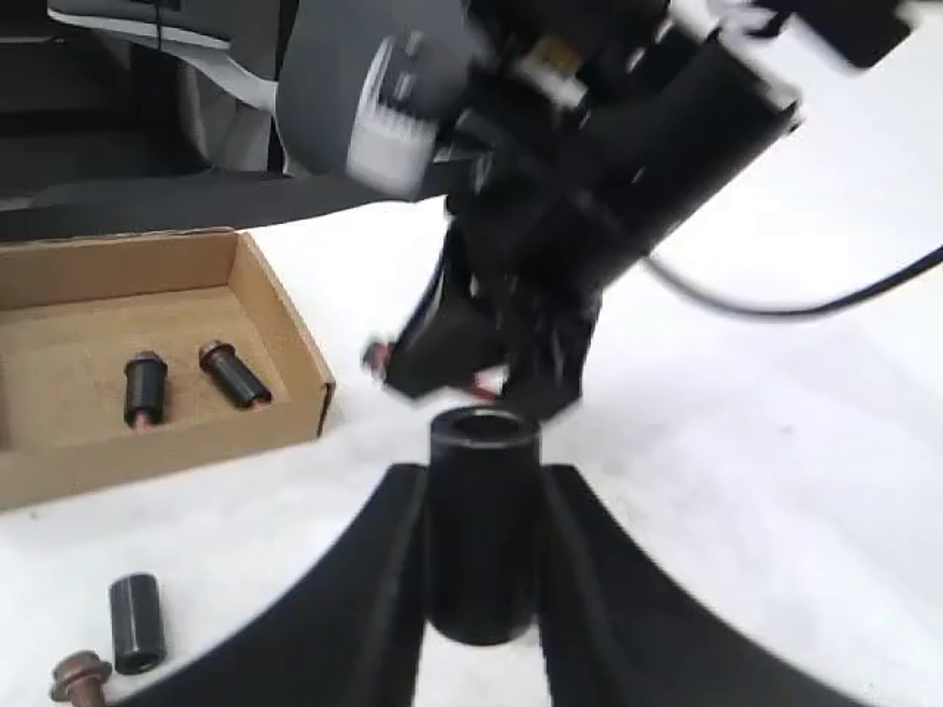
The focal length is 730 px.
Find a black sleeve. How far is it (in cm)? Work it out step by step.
Pixel: (484, 523)
Edges: (483, 407), (483, 645)
Size in pixels = 645 - 407 = 238 px
Physical size ≈ 3.5 cm
Depth = focal length * physical size / size in pixels = 730 * 3.5 / 238 = 10.7 cm
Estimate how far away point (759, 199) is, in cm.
79.2
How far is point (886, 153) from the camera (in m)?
0.684
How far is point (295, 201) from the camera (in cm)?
58.9
